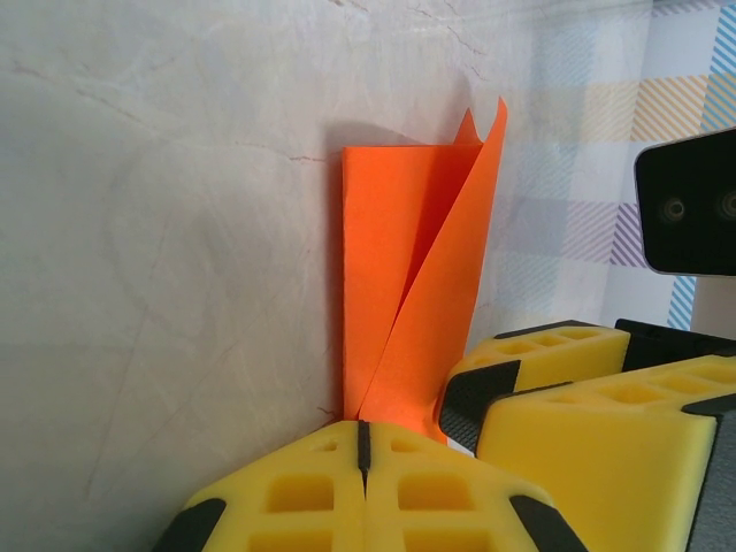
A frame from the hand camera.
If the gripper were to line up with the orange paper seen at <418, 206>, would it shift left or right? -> Right, as far as I can tell.
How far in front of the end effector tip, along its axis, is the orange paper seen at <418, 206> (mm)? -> About 32 millimetres along the axis.
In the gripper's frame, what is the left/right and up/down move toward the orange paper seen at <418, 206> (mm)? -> You'd move 12 millimetres right and 41 millimetres up.
